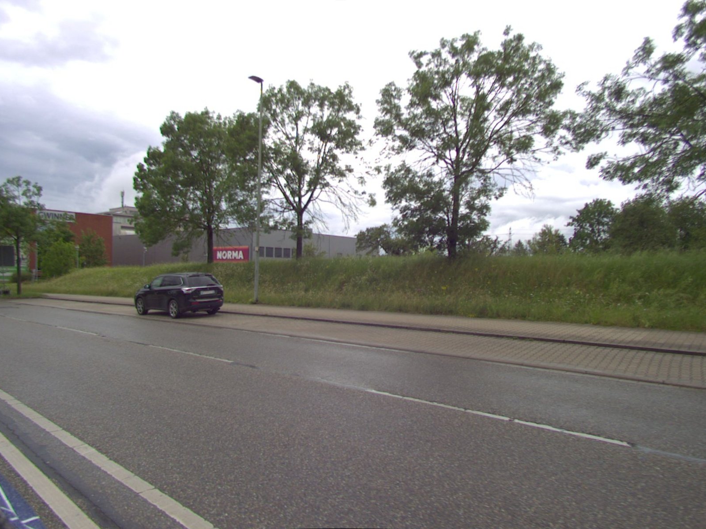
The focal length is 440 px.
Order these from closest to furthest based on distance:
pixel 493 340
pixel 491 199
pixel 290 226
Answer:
1. pixel 493 340
2. pixel 491 199
3. pixel 290 226

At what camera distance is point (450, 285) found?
59.5 feet

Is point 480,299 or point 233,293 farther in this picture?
point 233,293

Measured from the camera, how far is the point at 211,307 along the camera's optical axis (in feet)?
55.8

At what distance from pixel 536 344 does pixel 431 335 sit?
247cm

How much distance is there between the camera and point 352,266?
72.9 ft

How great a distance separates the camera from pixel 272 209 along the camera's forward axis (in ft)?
82.9

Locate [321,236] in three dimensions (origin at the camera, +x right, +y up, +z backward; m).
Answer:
(-1.93, 1.69, -26.64)

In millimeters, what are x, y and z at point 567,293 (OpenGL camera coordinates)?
(7073, -937, -14695)

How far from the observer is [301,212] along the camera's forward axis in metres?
28.0

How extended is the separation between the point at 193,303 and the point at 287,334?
5766 millimetres

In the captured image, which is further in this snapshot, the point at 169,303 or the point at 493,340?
the point at 169,303

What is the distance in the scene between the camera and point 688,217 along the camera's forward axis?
7627cm

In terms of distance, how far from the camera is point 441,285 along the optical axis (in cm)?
1777

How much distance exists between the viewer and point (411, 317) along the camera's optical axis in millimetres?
14098

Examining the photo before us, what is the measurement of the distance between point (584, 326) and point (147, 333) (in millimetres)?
11742

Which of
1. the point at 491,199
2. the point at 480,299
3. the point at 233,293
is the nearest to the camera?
the point at 480,299

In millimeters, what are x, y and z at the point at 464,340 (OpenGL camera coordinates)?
(2628, -1727, -10428)

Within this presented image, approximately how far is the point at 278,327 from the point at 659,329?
1000cm

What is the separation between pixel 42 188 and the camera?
33.7 metres

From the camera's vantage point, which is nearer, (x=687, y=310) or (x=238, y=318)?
(x=687, y=310)

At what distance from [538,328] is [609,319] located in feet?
6.98

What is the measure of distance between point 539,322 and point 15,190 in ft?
127
